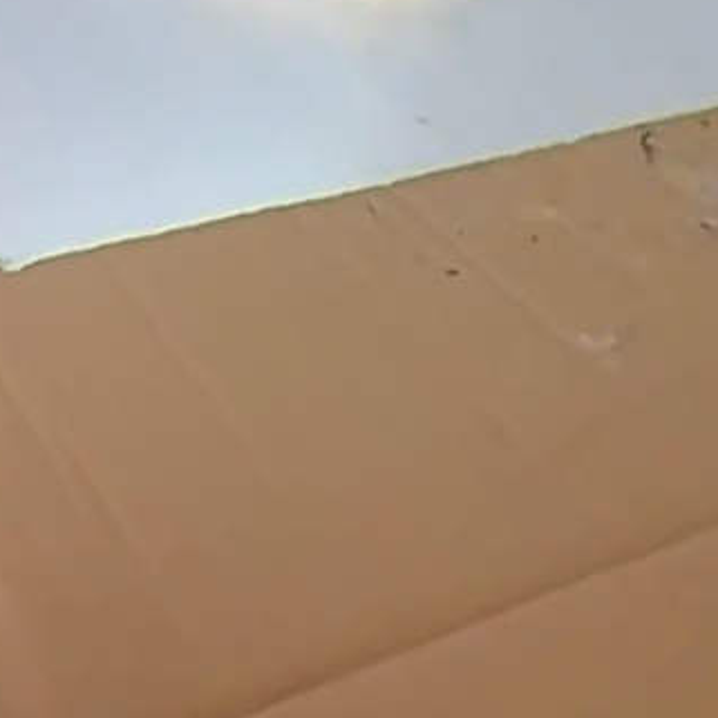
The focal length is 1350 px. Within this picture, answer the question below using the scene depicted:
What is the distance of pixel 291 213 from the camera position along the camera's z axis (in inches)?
19.77

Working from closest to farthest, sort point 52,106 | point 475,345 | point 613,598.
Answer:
point 613,598, point 475,345, point 52,106

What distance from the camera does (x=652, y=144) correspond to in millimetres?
569

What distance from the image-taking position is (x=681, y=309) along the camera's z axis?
18.80 inches

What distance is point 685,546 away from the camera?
0.391 meters

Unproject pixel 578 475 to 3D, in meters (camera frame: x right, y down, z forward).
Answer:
(0.063, 0.033, 0.405)

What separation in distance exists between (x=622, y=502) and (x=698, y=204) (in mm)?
179

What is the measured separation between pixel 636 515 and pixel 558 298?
10.4cm

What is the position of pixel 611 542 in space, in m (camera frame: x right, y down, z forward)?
(0.069, 0.050, 0.387)

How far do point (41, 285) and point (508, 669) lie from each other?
199 mm

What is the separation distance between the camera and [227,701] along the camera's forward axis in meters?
0.329

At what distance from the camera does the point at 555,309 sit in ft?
1.542

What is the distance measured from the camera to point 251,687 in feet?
1.093

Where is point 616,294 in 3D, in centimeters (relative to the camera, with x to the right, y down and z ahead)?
(8.9, -2.3, 48.1)

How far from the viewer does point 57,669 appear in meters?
0.327

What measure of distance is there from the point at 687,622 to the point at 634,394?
0.291 ft

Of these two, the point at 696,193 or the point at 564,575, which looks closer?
the point at 564,575

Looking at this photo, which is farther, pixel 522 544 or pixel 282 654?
pixel 522 544

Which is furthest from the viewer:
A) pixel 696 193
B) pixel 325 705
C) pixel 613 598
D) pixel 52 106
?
pixel 52 106

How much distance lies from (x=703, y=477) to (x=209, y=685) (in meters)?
0.165

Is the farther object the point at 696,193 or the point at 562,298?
the point at 696,193

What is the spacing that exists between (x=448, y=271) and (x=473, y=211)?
0.044 m

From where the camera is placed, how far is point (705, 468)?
0.415m
